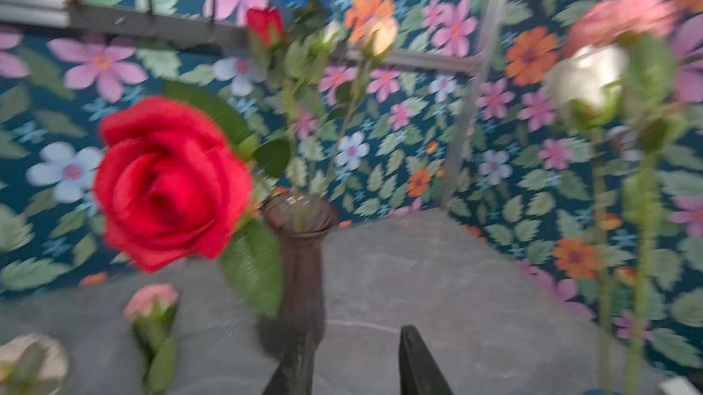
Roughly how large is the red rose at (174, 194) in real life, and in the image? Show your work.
True span ≈ 6.3 cm
Edges: (154, 97), (187, 255)
Span in the image = √((187 - 154)² + (255 - 97)²) = 161 px
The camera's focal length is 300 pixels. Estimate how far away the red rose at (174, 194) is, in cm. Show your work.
Depth = focal length × true span / span in the image = 300 × 6.3 / 161 = 11.7 cm
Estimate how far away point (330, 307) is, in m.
0.535
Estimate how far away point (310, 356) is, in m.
0.086
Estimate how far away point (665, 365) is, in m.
0.577
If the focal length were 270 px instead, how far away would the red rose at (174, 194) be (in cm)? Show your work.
Depth = focal length × true span / span in the image = 270 × 6.3 / 161 = 10.6 cm
